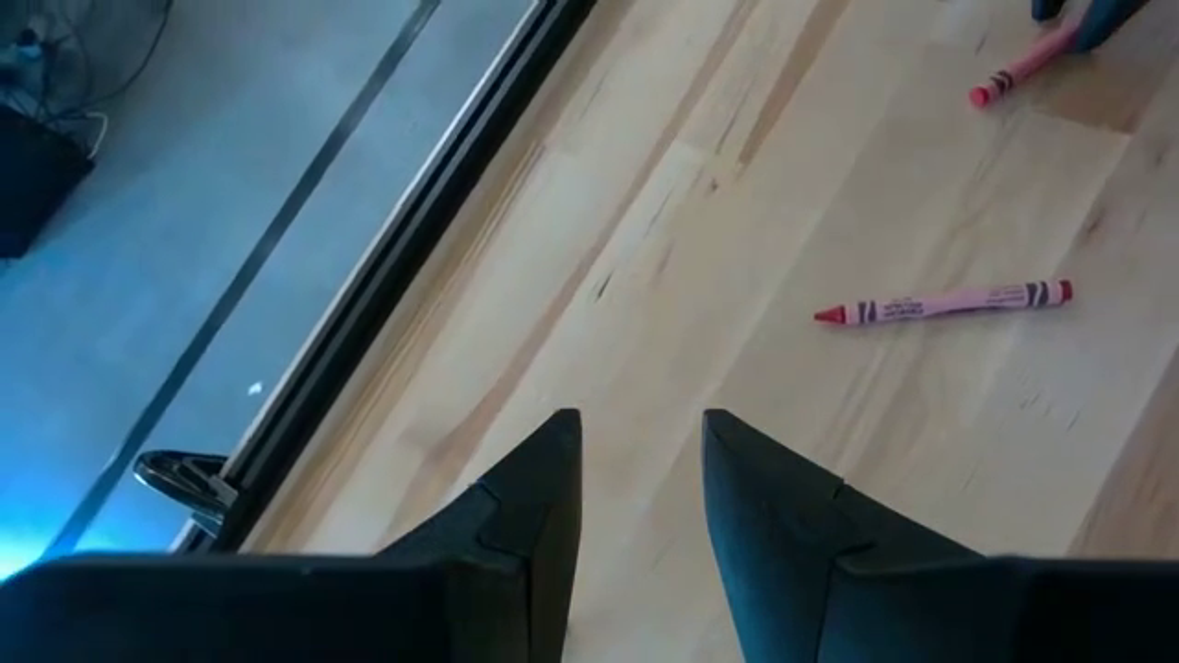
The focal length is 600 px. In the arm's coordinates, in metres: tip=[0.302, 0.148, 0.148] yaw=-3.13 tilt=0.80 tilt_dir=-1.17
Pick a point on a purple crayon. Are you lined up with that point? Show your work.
Purple crayon: at (1045, 293)
Spot straight below the gripper: (756, 512)
Offset right in the picture ≈ 0.118 m
Offset up in the picture ≈ 0.077 m
Picture right, in the arm's axes = (cos(yaw), sin(yaw)) = (cos(-3.13), sin(-3.13)) = (-1.000, -0.012)
Picture up, in the arm's axes = (-sin(yaw), cos(yaw)) = (0.012, -1.000)
Move = offset right · picture right + offset up · picture up = 0.118 · (-1.000, -0.012) + 0.077 · (0.012, -1.000) = (-0.117, -0.078) m
New position = tip + move = (0.302, 0.148) + (-0.117, -0.078) = (0.185, 0.070) m
Distance to move = √((-0.117)² + (-0.078)²) = 0.141 m
Lined up (within 0.02 m)? 0.141 ≥ 0.02, so no
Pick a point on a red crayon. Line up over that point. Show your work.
Red crayon: at (1054, 45)
Spot straight below the gripper: (756, 512)
Offset right in the picture ≈ 0.146 m
Offset up in the picture ≈ 0.188 m
Picture right, in the arm's axes = (cos(yaw), sin(yaw)) = (cos(-3.13), sin(-3.13)) = (-1.000, -0.012)
Picture up, in the arm's axes = (-sin(yaw), cos(yaw)) = (0.012, -1.000)
Move = offset right · picture right + offset up · picture up = 0.146 · (-1.000, -0.012) + 0.188 · (0.012, -1.000) = (-0.144, -0.190) m
New position = tip + move = (0.302, 0.148) + (-0.144, -0.190) = (0.158, -0.042) m
Distance to move = √((-0.144)² + (-0.190)²) = 0.238 m
Lined up before moving (within 0.02 m)? 0.238 ≥ 0.02, so no
